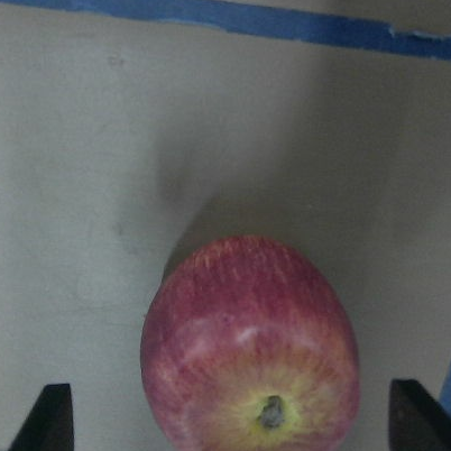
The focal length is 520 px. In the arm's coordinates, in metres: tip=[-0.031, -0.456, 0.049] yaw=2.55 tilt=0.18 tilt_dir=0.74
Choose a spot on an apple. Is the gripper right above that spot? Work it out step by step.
Apple: at (250, 352)
Going straight down, the gripper lands at: (227, 392)
Gap right in the image: about 0.007 m
Gap up in the image: about 0.015 m
Image right, in the arm's axes = (cos(yaw), sin(yaw)) = (cos(2.55), sin(2.55)) = (-0.830, 0.558)
Image up, in the arm's axes = (-sin(yaw), cos(yaw)) = (-0.558, -0.830)
Move = gap right * image right + gap up * image up = 0.007 * (-0.830, 0.558) + 0.015 * (-0.558, -0.830) = (-0.014, -0.009) m
Target = tip + move = (-0.031, -0.456) + (-0.014, -0.009) = (-0.045, -0.465) m
Distance to move = sqrt((-0.014)^2 + (-0.009)^2) = 0.017 m
Lined up (within 0.02 m)? 0.017 < 0.02, so yes
